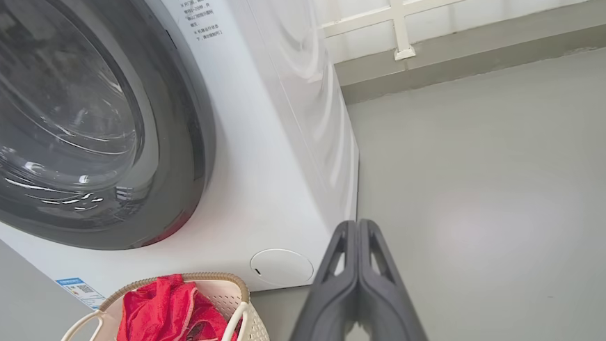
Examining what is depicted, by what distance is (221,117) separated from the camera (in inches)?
17.24

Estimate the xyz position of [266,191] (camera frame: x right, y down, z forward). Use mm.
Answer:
(-53, 32, 500)

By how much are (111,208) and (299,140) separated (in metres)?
0.302

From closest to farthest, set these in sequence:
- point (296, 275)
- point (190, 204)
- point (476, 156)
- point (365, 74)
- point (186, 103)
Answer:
point (186, 103) → point (190, 204) → point (296, 275) → point (476, 156) → point (365, 74)

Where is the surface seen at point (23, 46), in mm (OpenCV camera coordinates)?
(-342, -151, 464)

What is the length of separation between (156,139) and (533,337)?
57.6cm

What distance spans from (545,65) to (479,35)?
0.881 ft

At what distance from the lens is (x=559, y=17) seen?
3.649 ft

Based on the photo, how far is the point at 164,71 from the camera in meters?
0.381

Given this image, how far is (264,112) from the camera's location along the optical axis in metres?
0.425

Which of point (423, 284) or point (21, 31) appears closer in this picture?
point (21, 31)

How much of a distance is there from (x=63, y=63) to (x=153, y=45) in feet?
0.600

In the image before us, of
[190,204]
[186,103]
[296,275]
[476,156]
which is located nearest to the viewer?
[186,103]

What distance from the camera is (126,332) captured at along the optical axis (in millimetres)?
559

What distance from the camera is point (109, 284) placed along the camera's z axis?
712 mm

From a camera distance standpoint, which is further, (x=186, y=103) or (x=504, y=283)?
(x=504, y=283)

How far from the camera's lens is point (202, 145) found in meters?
0.418

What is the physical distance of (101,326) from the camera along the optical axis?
0.594m

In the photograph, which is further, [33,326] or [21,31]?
[33,326]

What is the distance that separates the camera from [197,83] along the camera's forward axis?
401mm

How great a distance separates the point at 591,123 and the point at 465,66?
470 mm

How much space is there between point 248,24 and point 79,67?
231 millimetres

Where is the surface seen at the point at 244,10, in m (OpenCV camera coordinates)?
(-0.062, -0.172, 0.396)
